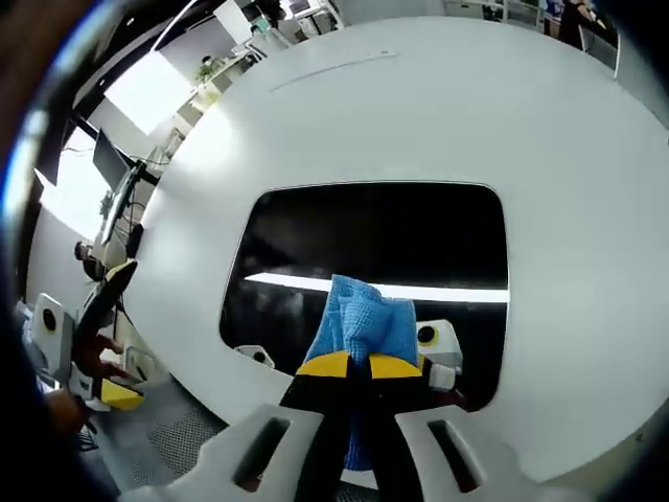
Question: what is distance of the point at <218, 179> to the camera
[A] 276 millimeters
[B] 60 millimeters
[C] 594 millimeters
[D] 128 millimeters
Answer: [A]

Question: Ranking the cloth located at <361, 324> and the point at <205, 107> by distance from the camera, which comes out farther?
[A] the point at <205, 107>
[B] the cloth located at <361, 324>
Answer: [A]

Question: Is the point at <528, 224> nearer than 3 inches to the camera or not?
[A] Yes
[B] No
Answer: [B]

